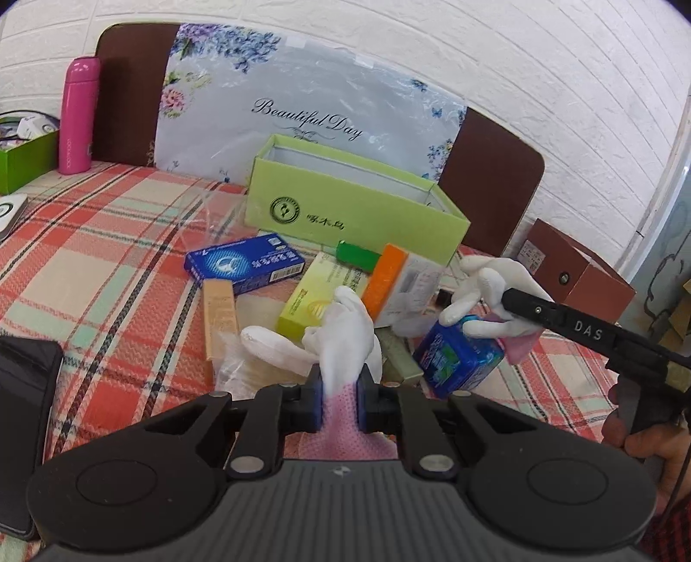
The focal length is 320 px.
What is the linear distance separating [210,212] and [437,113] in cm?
37.7

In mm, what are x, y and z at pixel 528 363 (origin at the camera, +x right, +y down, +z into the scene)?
(238, 89, 349)

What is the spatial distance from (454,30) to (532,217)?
0.419 metres

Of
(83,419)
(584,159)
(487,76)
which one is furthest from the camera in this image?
(584,159)

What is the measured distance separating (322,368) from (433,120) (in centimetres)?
47.2

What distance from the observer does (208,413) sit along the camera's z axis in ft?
0.262

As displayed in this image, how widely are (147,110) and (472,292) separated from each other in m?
0.532

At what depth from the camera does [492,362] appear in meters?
0.245

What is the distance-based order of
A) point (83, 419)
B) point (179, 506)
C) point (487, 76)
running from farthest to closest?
point (487, 76), point (83, 419), point (179, 506)

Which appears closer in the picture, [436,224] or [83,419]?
[83,419]

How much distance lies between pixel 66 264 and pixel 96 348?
0.115 m

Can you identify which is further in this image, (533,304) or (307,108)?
(307,108)

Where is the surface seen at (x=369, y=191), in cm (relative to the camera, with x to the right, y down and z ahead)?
(3.3, -11.6, 35.4)

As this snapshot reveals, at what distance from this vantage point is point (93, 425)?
138 millimetres

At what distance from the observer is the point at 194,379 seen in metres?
0.200

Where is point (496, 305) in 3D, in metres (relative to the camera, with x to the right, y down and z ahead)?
(0.116, 0.010, 0.218)

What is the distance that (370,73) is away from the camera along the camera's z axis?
0.400m

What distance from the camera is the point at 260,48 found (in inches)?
14.20

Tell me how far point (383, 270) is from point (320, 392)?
0.148 m

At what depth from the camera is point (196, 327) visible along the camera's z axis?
237 mm

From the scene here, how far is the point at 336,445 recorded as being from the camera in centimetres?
10.2

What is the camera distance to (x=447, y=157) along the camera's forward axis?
1.608ft

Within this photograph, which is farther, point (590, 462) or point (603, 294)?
point (603, 294)
